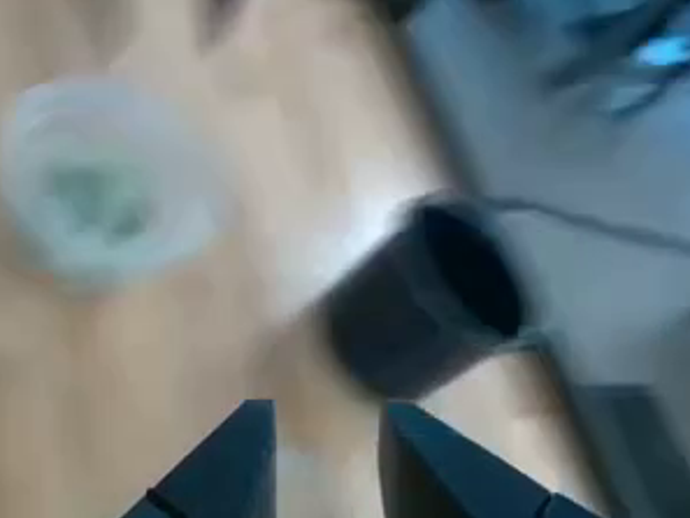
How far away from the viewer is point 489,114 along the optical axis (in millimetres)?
2949

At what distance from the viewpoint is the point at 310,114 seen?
580 millimetres

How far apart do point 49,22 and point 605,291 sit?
2506 millimetres

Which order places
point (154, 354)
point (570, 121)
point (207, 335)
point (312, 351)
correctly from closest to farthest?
point (154, 354) → point (207, 335) → point (312, 351) → point (570, 121)

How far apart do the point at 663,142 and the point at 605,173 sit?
2.608ft

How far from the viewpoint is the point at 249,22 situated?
0.607 metres

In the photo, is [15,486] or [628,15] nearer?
[15,486]

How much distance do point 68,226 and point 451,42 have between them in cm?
297.5

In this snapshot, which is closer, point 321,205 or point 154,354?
point 154,354

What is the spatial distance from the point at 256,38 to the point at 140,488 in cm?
39.0

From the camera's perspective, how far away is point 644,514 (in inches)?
20.56

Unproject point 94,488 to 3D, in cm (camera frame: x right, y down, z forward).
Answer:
(-10.7, 9.8, 30.8)

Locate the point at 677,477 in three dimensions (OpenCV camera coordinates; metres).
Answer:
(0.983, 0.652, 2.302)

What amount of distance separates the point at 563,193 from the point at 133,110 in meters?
2.739

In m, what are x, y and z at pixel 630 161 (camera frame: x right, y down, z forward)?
(1.269, -0.430, 3.557)

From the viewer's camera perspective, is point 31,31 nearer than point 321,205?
Yes

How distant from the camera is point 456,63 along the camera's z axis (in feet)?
9.952

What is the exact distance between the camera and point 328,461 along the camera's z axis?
0.397 m

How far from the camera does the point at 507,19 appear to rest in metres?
3.668

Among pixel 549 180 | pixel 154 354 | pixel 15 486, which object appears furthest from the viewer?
pixel 549 180

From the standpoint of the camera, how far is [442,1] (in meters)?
3.321

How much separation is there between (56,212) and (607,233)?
9.517ft

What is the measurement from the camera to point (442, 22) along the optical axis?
319.1 cm
